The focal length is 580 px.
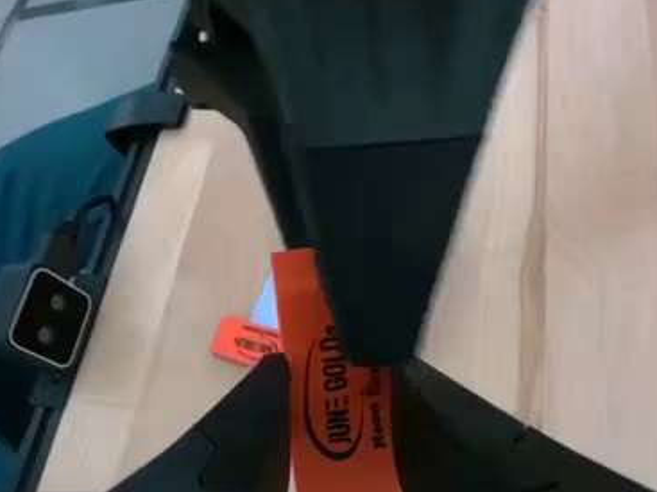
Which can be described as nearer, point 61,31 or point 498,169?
point 498,169

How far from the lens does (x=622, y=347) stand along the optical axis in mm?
234

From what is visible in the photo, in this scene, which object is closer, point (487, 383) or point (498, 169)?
point (487, 383)

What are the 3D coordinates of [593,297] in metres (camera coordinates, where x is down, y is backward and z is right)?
(0.022, -0.247, 0.108)

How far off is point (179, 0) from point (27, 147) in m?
1.299

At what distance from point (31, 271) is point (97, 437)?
8.9cm

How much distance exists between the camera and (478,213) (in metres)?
0.280

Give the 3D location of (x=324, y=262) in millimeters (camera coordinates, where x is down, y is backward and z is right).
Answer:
(3, -93, -1)

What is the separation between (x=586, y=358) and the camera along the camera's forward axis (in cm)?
23.6

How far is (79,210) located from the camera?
328 millimetres

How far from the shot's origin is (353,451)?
109 millimetres

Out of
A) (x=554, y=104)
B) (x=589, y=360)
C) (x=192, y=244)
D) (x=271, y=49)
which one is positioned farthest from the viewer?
(x=192, y=244)

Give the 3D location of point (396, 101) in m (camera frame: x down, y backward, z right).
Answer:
(-0.020, -0.084, 0.009)

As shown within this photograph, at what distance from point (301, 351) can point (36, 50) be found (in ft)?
7.091

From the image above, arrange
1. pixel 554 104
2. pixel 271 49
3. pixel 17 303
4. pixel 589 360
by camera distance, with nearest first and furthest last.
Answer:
pixel 271 49
pixel 589 360
pixel 17 303
pixel 554 104

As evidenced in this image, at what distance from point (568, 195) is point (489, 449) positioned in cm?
22.6

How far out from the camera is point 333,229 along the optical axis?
91 mm

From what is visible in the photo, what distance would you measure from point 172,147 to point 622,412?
0.917 feet

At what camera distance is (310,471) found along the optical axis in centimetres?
10.9

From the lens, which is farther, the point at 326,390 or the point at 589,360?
the point at 589,360

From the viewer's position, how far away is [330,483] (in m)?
0.109

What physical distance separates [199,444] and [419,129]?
0.173 ft

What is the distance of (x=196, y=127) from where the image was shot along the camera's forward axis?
0.364m
